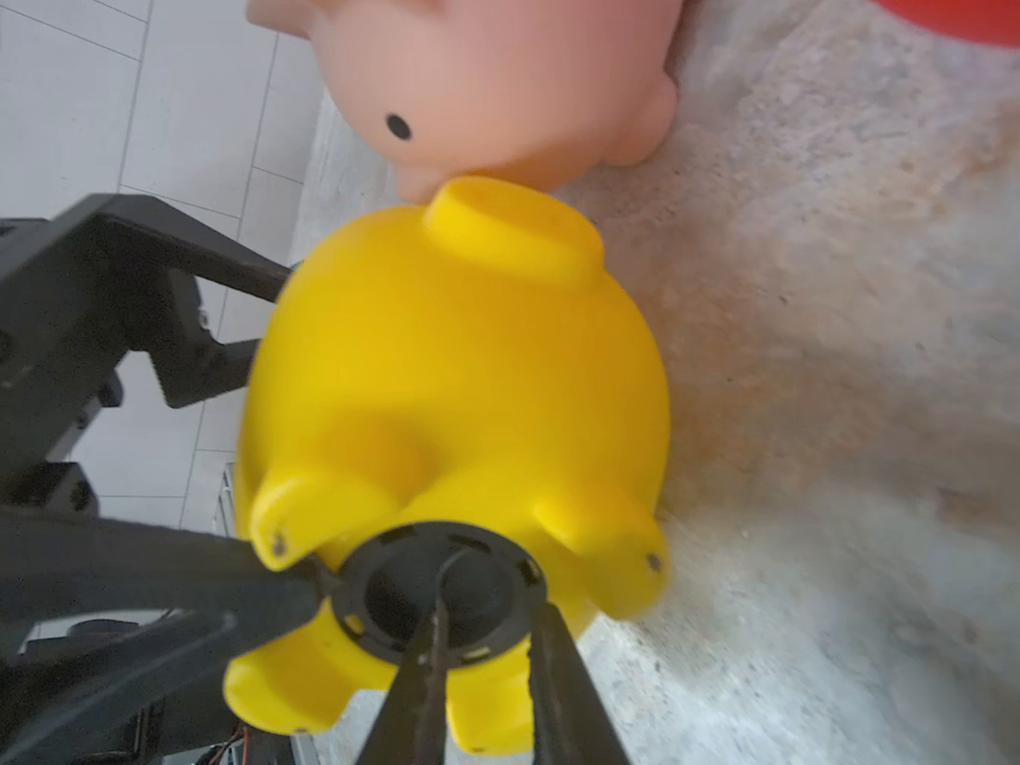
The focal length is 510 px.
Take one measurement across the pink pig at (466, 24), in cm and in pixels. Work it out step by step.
Actual size ≈ 12.1 cm
Edge pixels: (260, 24), (675, 24)
Apparent size = 675 - 260 = 415 px
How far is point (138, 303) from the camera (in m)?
0.17
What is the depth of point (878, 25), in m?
0.12
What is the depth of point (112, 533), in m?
0.09
